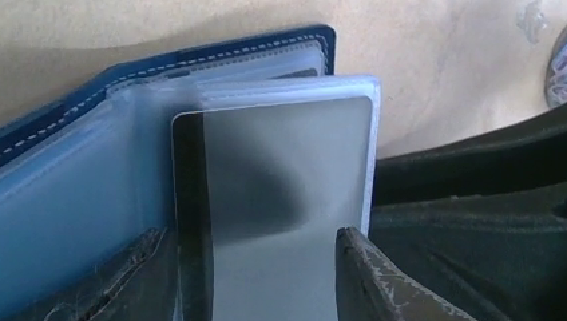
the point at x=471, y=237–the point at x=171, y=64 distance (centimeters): 9.3
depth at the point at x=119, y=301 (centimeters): 9.5
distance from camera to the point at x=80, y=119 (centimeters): 12.4
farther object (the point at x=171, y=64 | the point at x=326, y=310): point at x=326, y=310
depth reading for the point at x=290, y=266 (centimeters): 16.5
